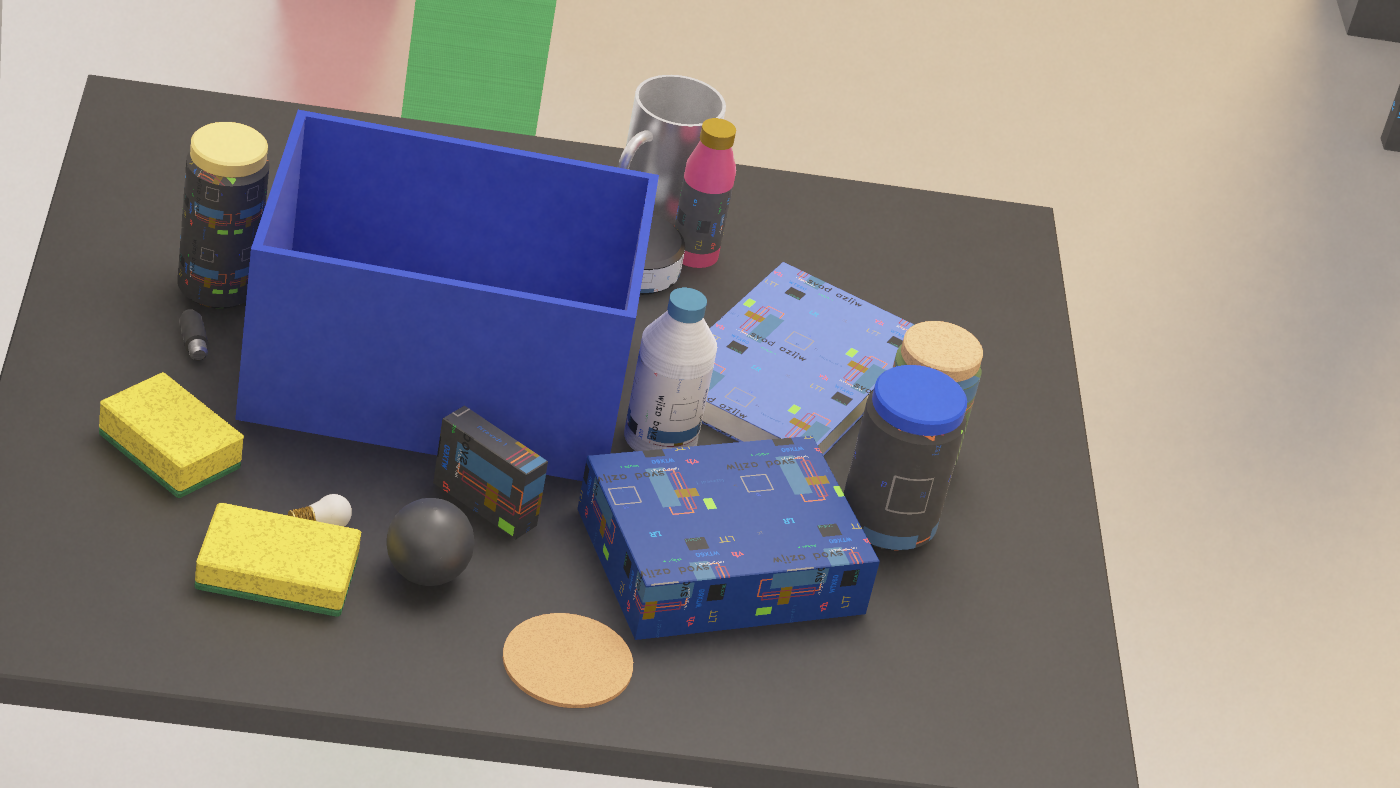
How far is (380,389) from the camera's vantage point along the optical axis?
2.46m

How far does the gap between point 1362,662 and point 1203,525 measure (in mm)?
287

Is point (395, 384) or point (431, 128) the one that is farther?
point (431, 128)

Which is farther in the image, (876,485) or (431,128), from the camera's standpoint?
(431,128)

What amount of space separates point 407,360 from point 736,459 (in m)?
0.27

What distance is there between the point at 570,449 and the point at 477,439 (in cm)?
9.8

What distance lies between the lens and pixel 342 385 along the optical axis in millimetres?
2464

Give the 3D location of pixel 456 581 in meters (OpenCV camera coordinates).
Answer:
(-0.187, 0.144, 2.386)

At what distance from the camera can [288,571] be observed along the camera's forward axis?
7.621 ft

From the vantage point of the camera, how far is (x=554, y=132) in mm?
4507

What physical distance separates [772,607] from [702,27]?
8.251 feet

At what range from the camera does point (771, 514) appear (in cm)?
242.0

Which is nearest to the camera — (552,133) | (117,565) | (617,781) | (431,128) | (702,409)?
(117,565)

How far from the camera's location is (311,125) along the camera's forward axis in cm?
254.7

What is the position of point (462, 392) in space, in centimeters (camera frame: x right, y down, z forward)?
(-18.7, -0.1, 245.8)

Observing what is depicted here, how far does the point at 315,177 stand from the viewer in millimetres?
2578

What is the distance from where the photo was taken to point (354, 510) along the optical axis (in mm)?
2431
